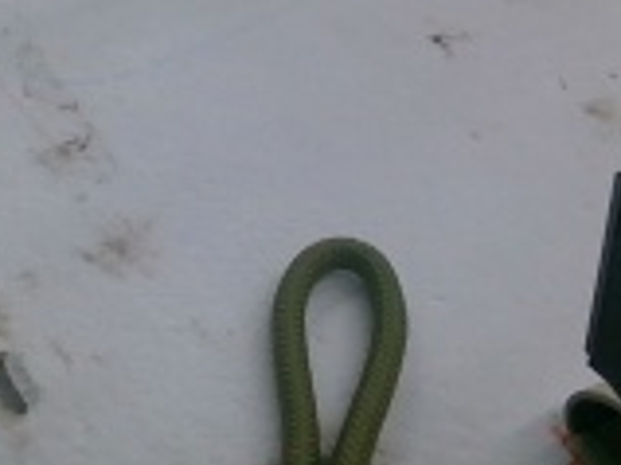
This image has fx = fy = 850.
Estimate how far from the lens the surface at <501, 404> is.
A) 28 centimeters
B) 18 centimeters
B
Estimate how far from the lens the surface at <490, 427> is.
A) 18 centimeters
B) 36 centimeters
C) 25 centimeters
A
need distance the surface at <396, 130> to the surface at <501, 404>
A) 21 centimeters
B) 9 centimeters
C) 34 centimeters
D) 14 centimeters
B
